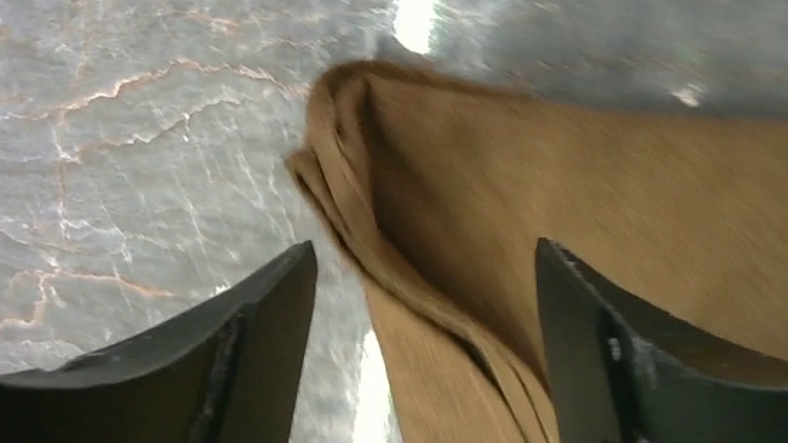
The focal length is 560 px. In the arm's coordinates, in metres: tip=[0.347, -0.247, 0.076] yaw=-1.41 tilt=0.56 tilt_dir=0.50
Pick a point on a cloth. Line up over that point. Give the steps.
Cloth: at (738, 223)
Where the gripper would land: (460, 183)
Gap right in the picture ≈ 0.092 m
Gap up in the picture ≈ -0.006 m
Picture right, in the arm's axes = (cos(yaw), sin(yaw)) = (cos(-1.41), sin(-1.41)) = (0.160, -0.987)
Picture up, in the arm's axes = (-sin(yaw), cos(yaw)) = (0.987, 0.160)
Move = gap right × picture right + gap up × picture up = 0.092 × (0.160, -0.987) + (-0.006) × (0.987, 0.160) = (0.009, -0.092) m
New position = tip + move = (0.347, -0.247) + (0.009, -0.092) = (0.356, -0.339) m
Distance to move = √(0.009² + (-0.092)²) = 0.092 m
Lined up before the move (within 0.02 m)? 0.092 ≥ 0.02, so no
